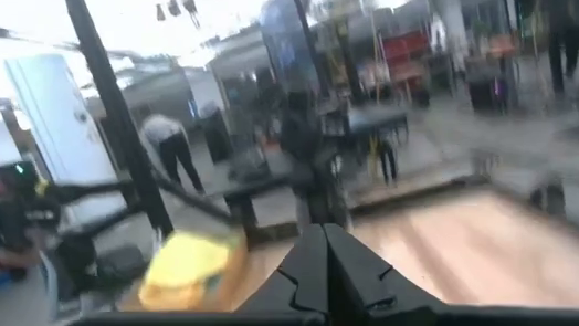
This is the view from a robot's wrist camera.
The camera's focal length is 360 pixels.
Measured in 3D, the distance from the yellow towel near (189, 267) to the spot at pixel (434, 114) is 521 cm.
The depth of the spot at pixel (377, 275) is 7 cm.
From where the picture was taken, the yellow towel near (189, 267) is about 63 cm away.
